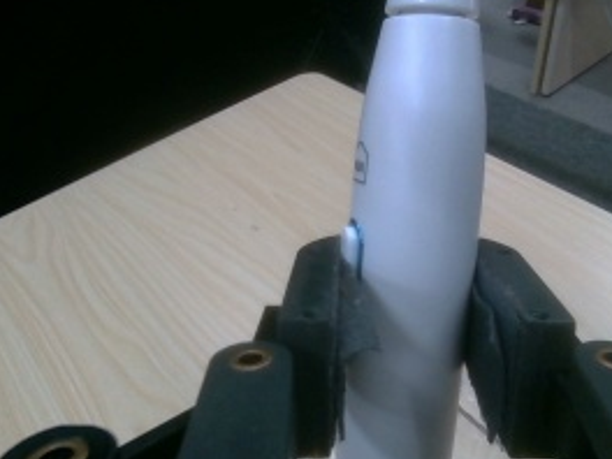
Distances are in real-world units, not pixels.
**I'm wondering how far the spot at column 314, row 406 is from the spot at column 494, row 226.**
34.5 centimetres or so.

**What's the as-the-crow-flies distance from the spot at column 511, row 149 to the spot at column 476, row 353?**
My estimate is 153.2 centimetres.

**I need the depth offset of the spot at column 84, row 339 relative to the spot at column 476, row 353, please.**
The spot at column 84, row 339 is 27.8 centimetres farther back.

**Depth of the spot at column 19, row 332 from the viewer?**
Its depth is about 37.8 centimetres.

**If you measured from the camera, how much farther would the spot at column 334, row 179 be than the spot at column 494, row 226?**
Estimated 6.7 centimetres.

**How far off is the spot at column 314, row 406 from whoever took this picture?**
Close to 7.3 centimetres.

**how far the spot at column 19, row 332 from the spot at column 84, row 339**
roughly 5.3 centimetres

